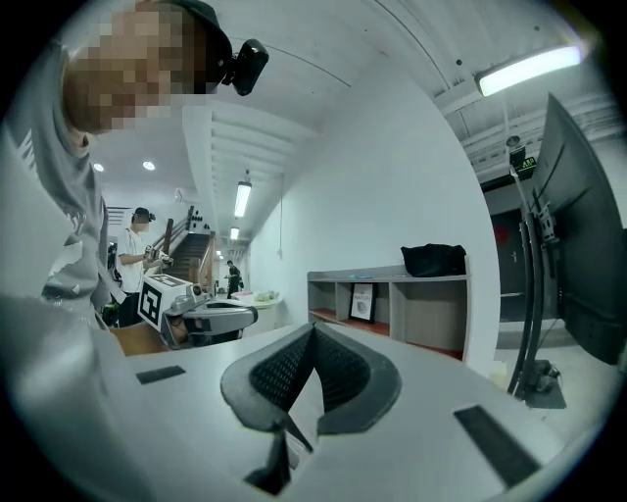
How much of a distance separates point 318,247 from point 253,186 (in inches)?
82.26

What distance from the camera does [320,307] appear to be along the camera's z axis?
0.999 m

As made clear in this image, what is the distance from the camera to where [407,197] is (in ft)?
1.862

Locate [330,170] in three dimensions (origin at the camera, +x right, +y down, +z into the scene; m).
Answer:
(0.124, -0.634, 1.083)

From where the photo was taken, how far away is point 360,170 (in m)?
0.815

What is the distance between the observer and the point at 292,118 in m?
1.163

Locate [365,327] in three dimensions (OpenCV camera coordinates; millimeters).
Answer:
(226, 344, 596)

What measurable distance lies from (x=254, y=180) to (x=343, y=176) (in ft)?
6.461

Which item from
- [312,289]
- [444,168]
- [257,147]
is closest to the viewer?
[444,168]

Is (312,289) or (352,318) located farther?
(312,289)

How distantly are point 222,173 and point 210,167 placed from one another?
1.019 feet

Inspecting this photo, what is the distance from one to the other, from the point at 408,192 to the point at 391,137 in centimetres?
34.6

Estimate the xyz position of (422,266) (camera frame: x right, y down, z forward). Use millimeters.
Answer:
(363, 53, 434)

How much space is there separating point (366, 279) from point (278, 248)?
1.586 metres

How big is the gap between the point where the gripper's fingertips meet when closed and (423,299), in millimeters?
588

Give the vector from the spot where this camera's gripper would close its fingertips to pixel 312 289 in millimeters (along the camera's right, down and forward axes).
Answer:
(-13, 220, 902)

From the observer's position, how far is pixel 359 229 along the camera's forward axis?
808mm

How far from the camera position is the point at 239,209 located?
252.1 cm

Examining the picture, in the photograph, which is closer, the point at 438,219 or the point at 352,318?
the point at 438,219

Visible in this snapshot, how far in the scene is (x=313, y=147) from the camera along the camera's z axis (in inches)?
53.54

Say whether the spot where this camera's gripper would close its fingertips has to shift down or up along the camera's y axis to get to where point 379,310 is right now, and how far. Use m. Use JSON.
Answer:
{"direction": "down", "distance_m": 0.233}

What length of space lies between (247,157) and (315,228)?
5.140 feet

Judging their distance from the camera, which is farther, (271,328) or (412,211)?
(271,328)

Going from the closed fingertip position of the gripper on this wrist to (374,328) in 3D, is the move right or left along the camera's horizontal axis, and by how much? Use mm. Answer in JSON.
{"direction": "right", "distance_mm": 264}

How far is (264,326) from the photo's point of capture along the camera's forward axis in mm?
1325

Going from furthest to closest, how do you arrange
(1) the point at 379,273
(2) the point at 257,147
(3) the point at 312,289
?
(2) the point at 257,147
(3) the point at 312,289
(1) the point at 379,273

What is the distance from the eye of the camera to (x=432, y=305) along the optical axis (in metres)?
0.452
